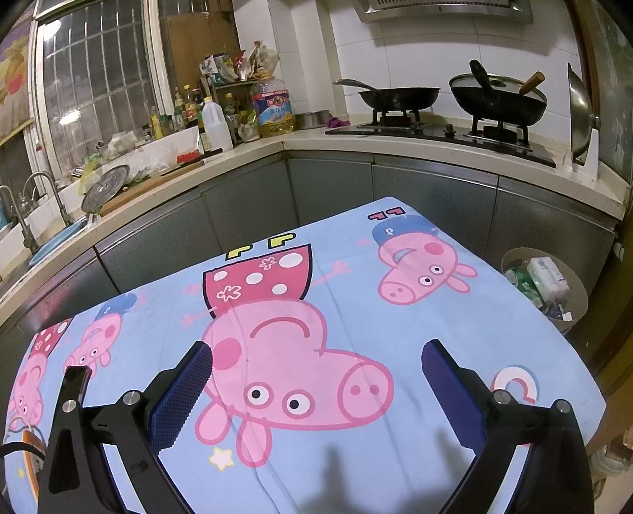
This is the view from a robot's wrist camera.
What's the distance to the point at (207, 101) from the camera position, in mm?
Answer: 880 millimetres.
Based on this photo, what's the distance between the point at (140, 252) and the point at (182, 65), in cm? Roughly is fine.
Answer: 108 centimetres.
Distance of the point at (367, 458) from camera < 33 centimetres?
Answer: Yes.
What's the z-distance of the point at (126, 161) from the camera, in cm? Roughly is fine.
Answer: 87 centimetres.
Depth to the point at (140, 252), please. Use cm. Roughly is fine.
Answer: 63 centimetres.
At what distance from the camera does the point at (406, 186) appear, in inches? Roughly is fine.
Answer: 27 inches.
